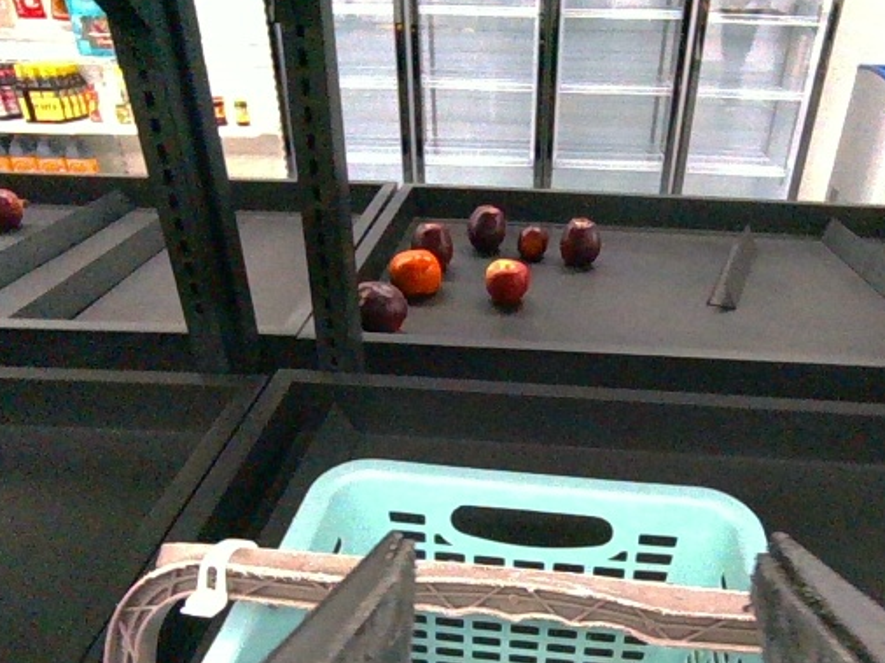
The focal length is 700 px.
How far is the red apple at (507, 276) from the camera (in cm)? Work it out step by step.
Physical size ≈ 7.8 cm
Opposite edges: (507, 259), (507, 305)
Apparent size = 305 - 259 = 46 px
Distance from the camera = focal length * physical size / apparent size = 700 * 7.8 / 46 = 118.7 cm
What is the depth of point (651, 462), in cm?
80.6
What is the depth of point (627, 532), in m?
0.45
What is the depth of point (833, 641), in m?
0.08
